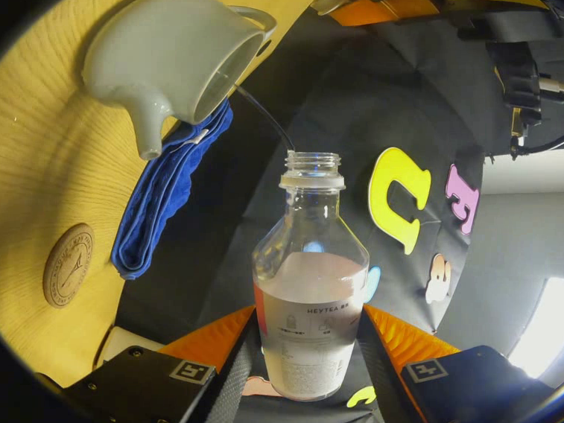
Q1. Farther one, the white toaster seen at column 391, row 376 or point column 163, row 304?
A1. not found

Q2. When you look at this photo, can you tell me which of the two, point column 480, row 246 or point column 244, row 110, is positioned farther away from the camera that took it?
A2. point column 480, row 246

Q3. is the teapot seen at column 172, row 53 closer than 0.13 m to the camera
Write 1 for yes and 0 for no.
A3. 1

